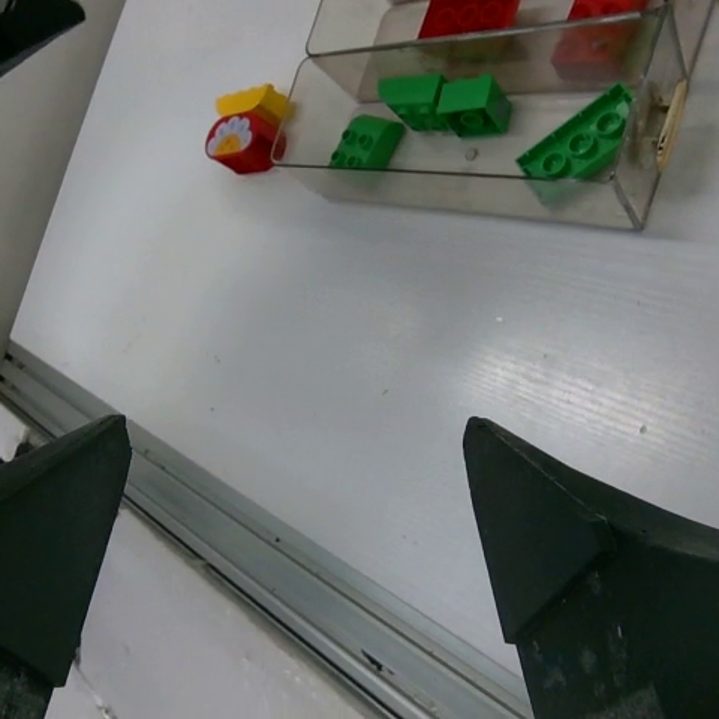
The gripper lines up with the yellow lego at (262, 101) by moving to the left.
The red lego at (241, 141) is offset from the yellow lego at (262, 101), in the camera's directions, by 1.7 centimetres left, 3.2 centimetres down and 0.1 centimetres forward.
